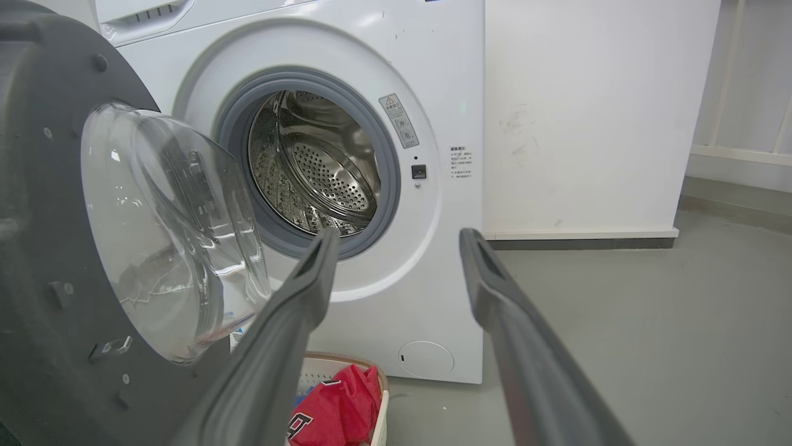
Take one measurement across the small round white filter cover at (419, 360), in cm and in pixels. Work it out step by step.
Real size ≈ 11.1 cm
Opposite edges: (400, 360), (453, 360)
Size in the image = 453 − 400 = 53 px
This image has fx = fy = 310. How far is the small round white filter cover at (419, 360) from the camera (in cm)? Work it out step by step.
Distance = focal length × real size ÷ size in the image = 310 × 11.1 ÷ 53 = 64.9 cm
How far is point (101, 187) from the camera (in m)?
0.235
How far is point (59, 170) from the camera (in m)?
0.202
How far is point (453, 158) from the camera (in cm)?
44.6
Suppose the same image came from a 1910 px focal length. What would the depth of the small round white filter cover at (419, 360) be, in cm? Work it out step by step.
Distance = focal length × real size ÷ size in the image = 1910 × 11.1 ÷ 53 = 400.0 cm
